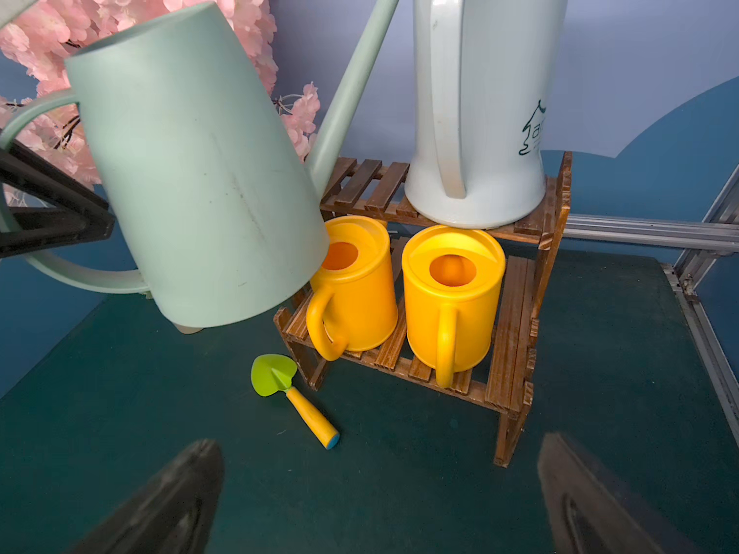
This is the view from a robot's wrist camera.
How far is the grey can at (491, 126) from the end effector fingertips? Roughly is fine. 10 in
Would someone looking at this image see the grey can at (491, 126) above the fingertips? yes
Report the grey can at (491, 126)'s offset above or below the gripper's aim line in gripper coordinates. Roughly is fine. up 3 in
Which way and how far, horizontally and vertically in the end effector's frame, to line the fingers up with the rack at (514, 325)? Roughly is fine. right 7 in / down 5 in
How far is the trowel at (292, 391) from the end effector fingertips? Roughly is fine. 18 in
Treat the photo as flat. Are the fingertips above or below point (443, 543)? above
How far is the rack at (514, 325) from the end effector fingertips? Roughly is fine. 13 in
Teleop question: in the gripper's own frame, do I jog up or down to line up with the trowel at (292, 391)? down
